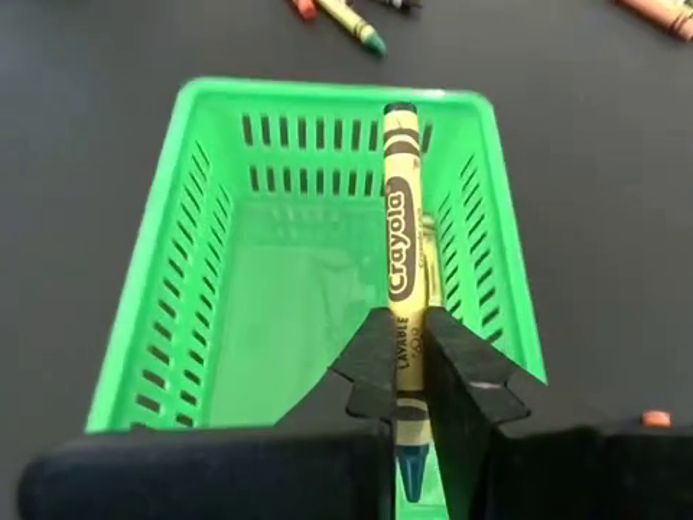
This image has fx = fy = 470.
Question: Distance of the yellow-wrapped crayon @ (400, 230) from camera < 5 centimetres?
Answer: No

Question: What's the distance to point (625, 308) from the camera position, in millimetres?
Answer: It's roughly 197 millimetres from the lens.

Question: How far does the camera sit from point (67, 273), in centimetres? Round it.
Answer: Its depth is about 20 centimetres.

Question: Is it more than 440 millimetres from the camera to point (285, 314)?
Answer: No

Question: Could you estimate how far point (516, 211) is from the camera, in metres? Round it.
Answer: 0.22 metres, roughly.

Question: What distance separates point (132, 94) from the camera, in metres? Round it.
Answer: It's 0.25 metres away.

